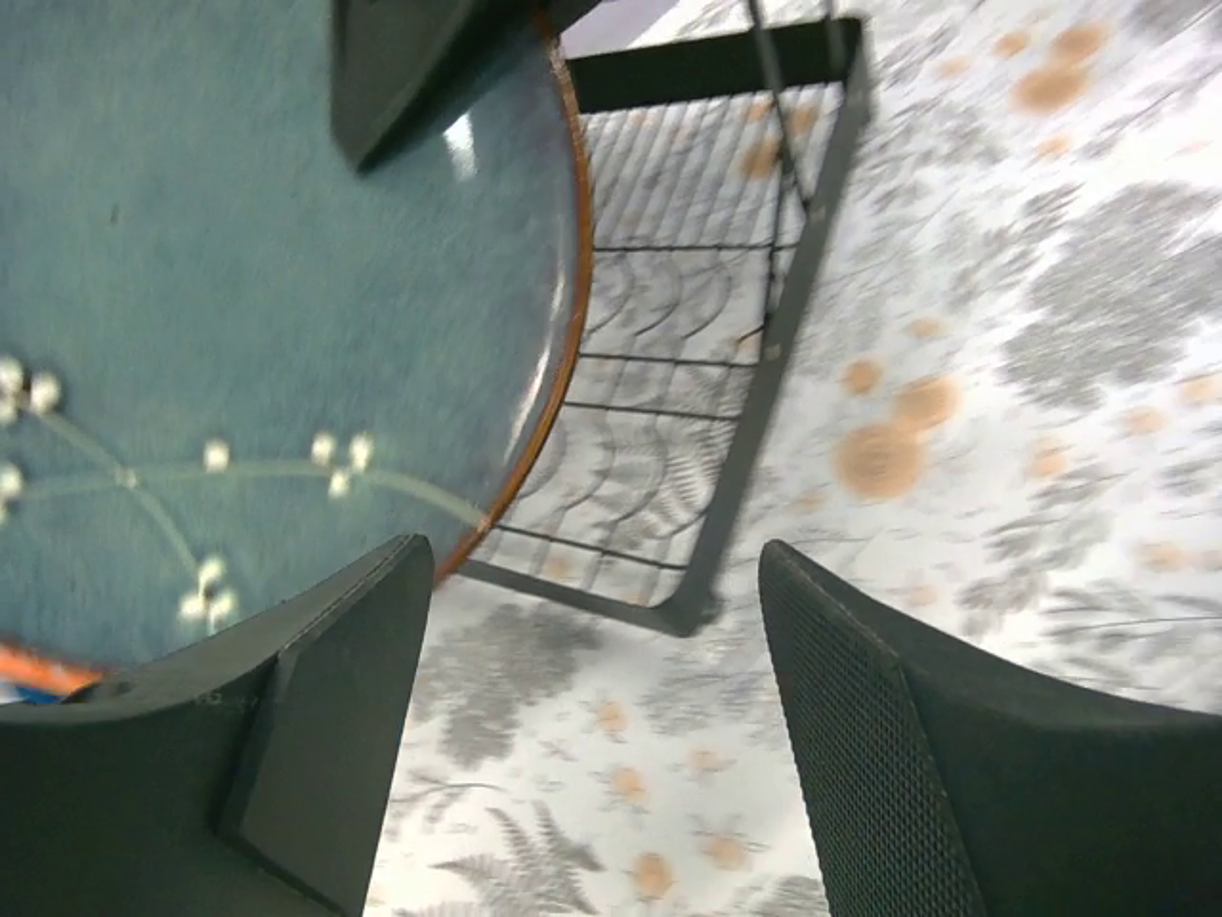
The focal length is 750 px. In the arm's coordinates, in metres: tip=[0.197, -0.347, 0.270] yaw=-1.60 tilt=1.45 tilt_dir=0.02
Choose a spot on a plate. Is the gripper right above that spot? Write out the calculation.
Plate: at (230, 323)
Where the gripper would land: (791, 772)
Gap right in the image ≈ -0.082 m
Gap up in the image ≈ 0.061 m
Image right, in the arm's axes = (cos(yaw), sin(yaw)) = (cos(-1.60), sin(-1.60)) = (-0.029, -1.000)
Image up, in the arm's axes = (-sin(yaw), cos(yaw)) = (1.000, -0.029)
Move = gap right × image right + gap up × image up = -0.082 × (-0.029, -1.000) + 0.061 × (1.000, -0.029) = (0.063, 0.080) m
New position = tip + move = (0.197, -0.347) + (0.063, 0.080) = (0.260, -0.267) m
Distance to move = √(0.063² + 0.080²) = 0.102 m
Lined up (within 0.02 m)? 0.102 ≥ 0.02, so no
